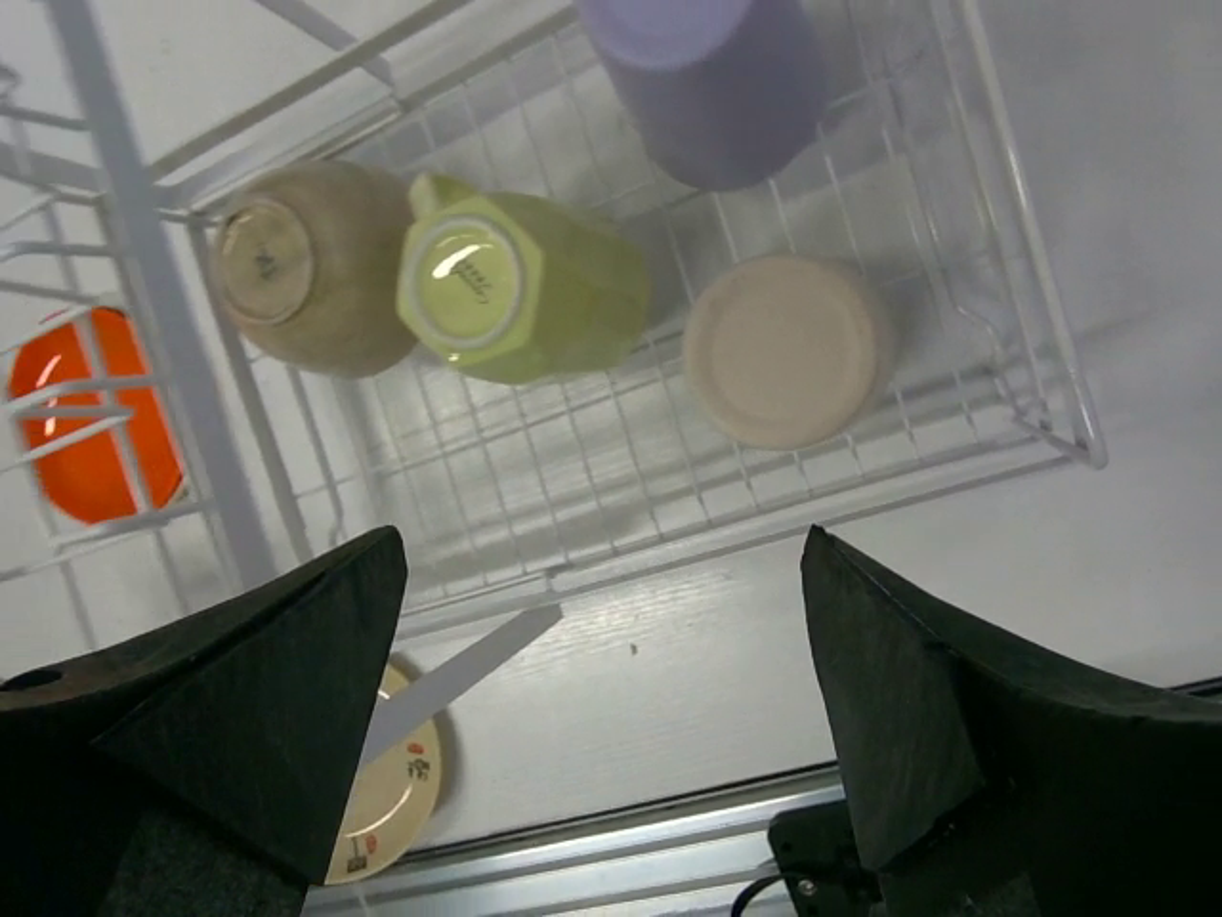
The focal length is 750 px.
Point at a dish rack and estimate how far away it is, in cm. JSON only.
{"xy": [548, 491], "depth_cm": 44.9}
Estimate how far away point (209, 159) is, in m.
0.47
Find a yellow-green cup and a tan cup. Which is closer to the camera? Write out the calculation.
Yellow-green cup: pixel (524, 287), depth ≈ 26.9 cm
Tan cup: pixel (312, 237), depth ≈ 34.7 cm
Comparison: 26.9 < 34.7
Answer: yellow-green cup
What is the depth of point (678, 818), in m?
0.46
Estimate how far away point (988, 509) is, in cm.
38.4
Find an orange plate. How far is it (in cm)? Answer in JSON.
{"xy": [83, 478], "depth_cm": 53.1}
